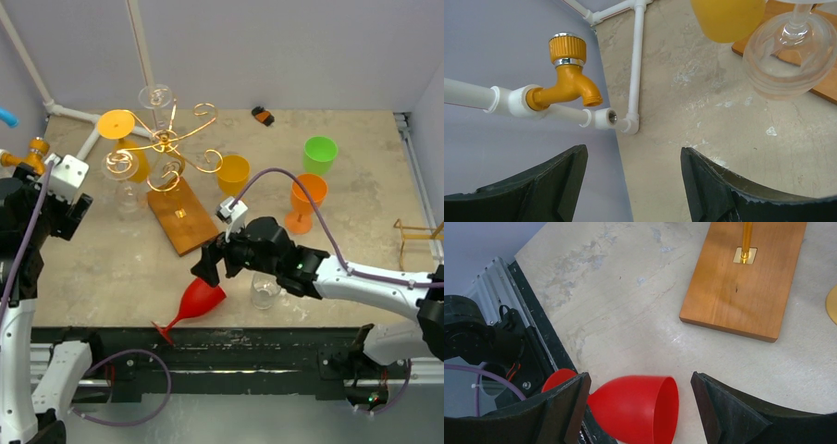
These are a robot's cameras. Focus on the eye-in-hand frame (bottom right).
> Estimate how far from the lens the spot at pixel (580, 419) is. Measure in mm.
Its depth is about 124 millimetres.
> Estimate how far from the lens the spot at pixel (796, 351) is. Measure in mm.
Its depth is about 232 millimetres.
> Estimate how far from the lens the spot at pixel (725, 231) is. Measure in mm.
Its depth is about 288 millimetres.
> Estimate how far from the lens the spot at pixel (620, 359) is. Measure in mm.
Its depth is about 311 millimetres.
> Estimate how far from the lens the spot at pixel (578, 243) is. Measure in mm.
Its depth is about 428 millimetres.
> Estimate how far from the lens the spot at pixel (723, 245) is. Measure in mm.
Its depth is about 284 millimetres.
